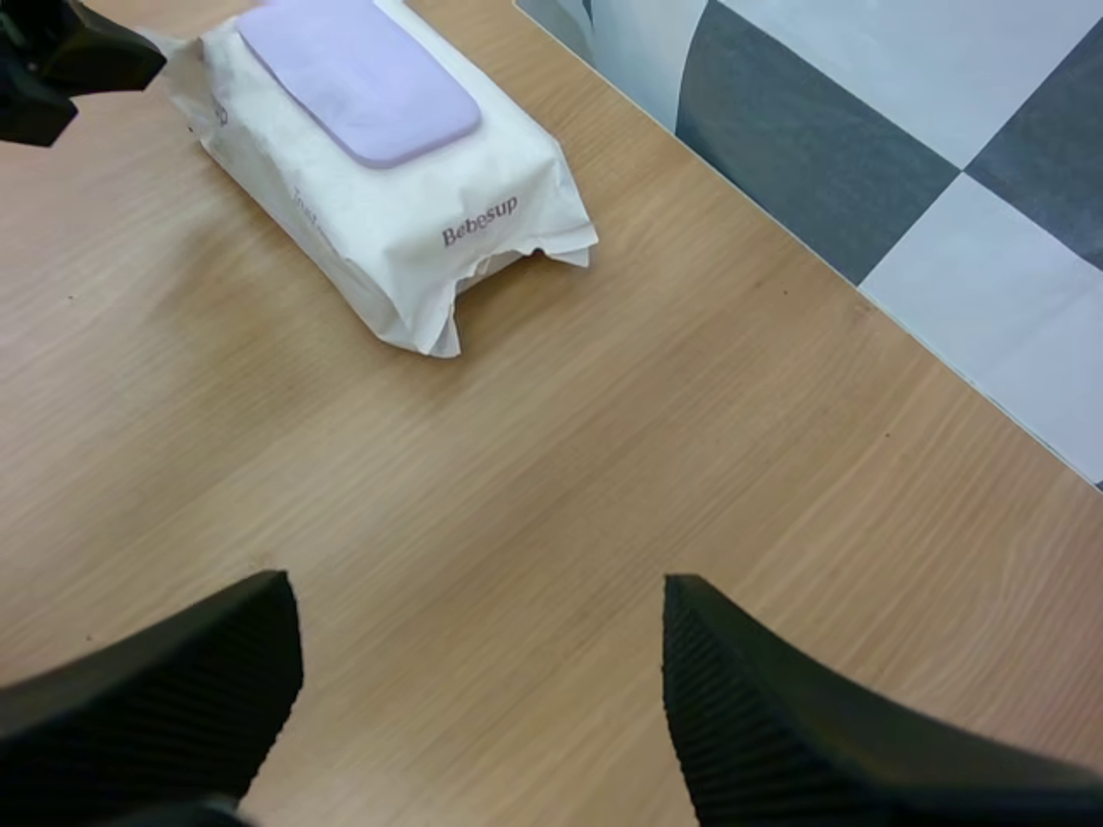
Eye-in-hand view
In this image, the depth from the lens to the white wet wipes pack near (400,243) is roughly 0.278 metres.
